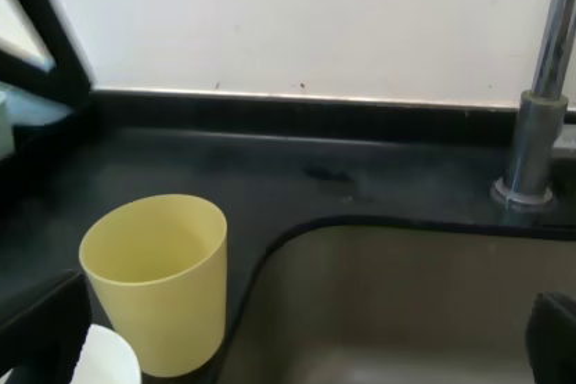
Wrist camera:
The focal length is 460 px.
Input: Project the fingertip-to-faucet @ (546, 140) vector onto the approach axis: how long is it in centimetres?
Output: 27.5 cm.
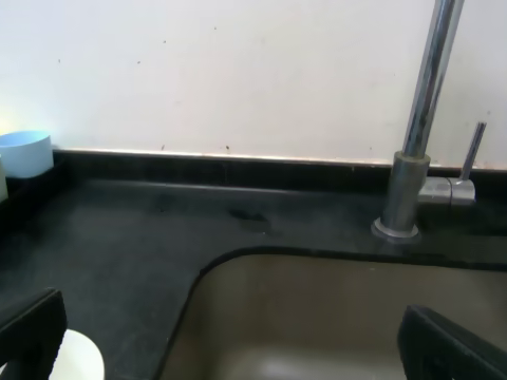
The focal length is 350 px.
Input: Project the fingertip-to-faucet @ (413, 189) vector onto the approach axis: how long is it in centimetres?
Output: 27.5 cm.
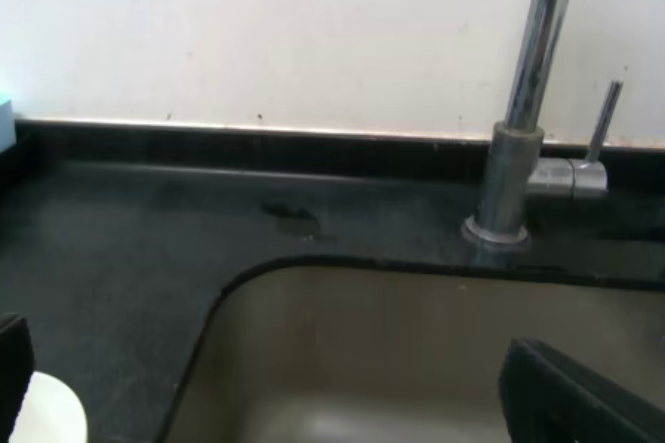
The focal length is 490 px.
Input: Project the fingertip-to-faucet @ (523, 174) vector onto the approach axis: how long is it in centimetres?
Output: 27.5 cm.
